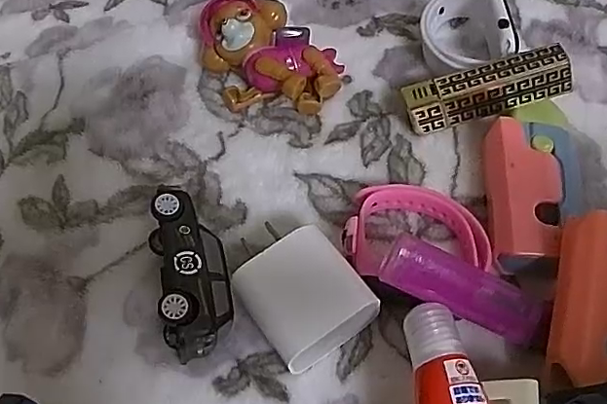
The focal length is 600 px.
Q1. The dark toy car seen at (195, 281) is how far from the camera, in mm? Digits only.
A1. 225

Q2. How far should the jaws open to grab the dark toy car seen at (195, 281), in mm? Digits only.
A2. 26

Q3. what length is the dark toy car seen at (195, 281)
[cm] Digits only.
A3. 6.8

